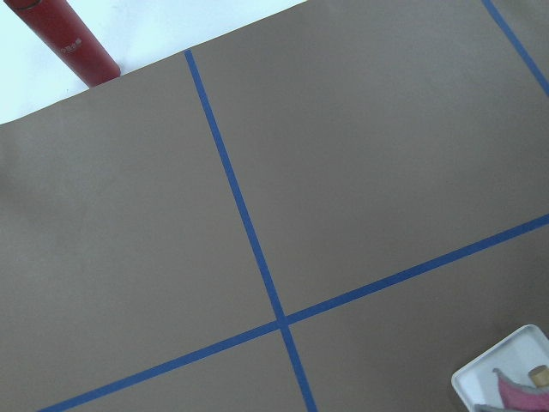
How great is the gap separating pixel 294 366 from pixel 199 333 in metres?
0.11

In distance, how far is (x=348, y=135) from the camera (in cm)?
49.5

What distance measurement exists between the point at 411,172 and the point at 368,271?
0.13 metres

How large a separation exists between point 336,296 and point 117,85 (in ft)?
1.28

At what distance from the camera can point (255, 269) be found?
45.1cm

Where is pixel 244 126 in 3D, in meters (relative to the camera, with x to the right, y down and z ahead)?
(-0.039, -0.103, 0.503)

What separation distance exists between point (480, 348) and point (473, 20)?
16.59 inches

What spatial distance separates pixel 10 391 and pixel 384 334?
40.4cm

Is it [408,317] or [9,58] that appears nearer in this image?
[408,317]

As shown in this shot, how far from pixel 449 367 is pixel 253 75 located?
1.363ft

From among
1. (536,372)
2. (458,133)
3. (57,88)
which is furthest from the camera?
(57,88)

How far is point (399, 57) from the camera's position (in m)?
0.52

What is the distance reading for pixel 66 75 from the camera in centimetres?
62.0

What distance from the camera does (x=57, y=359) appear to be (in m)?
0.43

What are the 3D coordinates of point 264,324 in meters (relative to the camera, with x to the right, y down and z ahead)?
(-0.011, 0.127, 0.434)

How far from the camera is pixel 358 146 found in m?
0.49

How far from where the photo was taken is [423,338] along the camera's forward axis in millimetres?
424

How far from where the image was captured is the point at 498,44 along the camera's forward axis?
1.718ft

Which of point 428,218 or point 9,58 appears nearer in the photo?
point 428,218

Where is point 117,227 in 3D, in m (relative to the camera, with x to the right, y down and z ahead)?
(-0.186, 0.022, 0.471)

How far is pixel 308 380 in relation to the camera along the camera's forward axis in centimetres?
41.6

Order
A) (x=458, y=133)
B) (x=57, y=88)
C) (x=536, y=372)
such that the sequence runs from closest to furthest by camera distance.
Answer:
(x=536, y=372), (x=458, y=133), (x=57, y=88)

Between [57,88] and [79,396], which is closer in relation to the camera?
[79,396]
